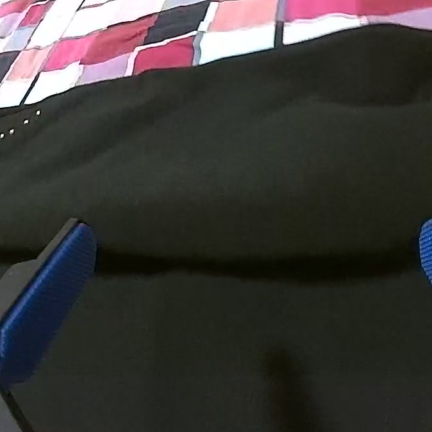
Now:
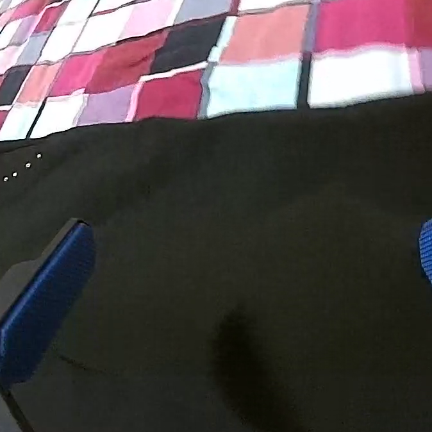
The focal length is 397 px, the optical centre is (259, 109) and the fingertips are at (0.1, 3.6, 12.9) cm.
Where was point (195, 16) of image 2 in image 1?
[181, 3]
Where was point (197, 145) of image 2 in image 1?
[191, 86]
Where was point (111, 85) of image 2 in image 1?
[107, 56]
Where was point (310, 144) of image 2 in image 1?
[288, 68]
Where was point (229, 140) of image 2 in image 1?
[222, 74]
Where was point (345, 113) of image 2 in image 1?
[314, 45]
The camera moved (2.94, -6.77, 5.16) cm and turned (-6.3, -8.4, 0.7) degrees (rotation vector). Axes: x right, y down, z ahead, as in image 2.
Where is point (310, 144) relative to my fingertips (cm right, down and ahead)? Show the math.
In image 1: (288, 68)
Lens distortion: small
Without the rotation = (288, 68) rotated by (6.3, 8.4, -0.7) degrees = (348, 21)
Shift in y = 21 - 144 = -123 px
Pixels from centre = 21 - 109 = -88 px
Depth = (focal length × move down - pixels from centre × move ahead) / shift = (397 × (-6.77) - (-88) × 5.16) / (-123) = (-2687.69 - (-454.08)) / (-123) = -2233.61 / (-123) = 18.2 cm
Right of the camera = (x - centre x) × depth / focal length = (310 - 259) × 18.2 / 397 = 2.3 cm
Down from the camera = (y - centre y) × depth / focal length = (144 - 109) × 18.2 / 397 = 1.6 cm
Offset = (right, down, depth) - fingertips = (2.3, 1.6, 18.2) - (0.1, 3.6, 12.9) = (2.2, -2.0, 5.3) cm
If I closed now, would that point be between the fingertips? no
